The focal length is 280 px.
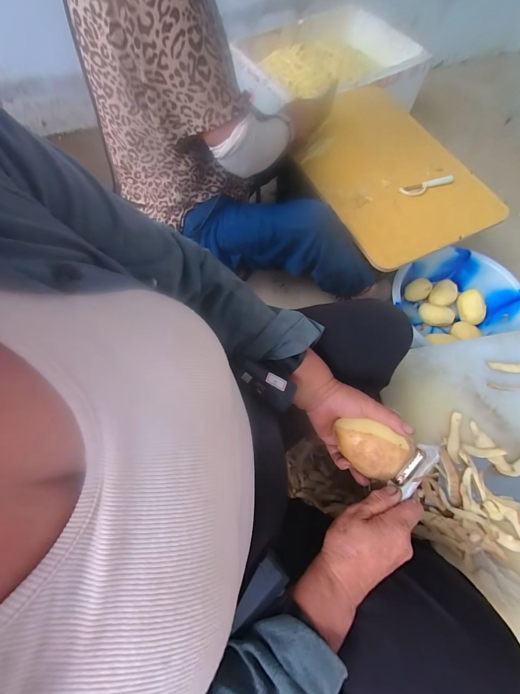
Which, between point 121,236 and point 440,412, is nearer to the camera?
point 121,236

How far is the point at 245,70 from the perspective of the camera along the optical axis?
0.824 m

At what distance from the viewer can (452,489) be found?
452 mm

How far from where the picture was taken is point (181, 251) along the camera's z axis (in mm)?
277

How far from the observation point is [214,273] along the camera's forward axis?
1.006 ft

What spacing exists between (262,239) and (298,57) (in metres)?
0.797

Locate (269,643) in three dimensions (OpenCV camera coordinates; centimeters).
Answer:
(0.8, 24.6, 23.0)

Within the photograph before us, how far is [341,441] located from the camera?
1.142ft

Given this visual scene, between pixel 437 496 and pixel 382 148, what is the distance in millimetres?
823

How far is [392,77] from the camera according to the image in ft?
3.014

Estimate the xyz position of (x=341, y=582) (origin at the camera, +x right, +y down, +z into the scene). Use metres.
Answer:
(0.077, 0.224, 0.264)

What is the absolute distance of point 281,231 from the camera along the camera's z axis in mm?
559

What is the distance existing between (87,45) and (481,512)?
0.915 m

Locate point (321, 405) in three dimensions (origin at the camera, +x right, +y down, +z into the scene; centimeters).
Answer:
(7.8, 7.4, 35.4)

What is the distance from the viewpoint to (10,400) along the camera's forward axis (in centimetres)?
12.4

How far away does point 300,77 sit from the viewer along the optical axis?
86.8cm

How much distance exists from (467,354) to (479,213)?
15.36 inches

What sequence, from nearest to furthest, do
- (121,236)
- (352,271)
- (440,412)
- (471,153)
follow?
1. (121,236)
2. (440,412)
3. (352,271)
4. (471,153)

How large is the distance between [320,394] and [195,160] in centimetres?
48.6

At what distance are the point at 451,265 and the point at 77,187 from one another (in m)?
1.001

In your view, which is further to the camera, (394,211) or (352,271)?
(394,211)

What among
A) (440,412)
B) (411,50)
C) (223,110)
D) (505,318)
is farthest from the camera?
(411,50)

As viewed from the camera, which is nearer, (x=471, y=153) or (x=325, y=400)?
(x=325, y=400)
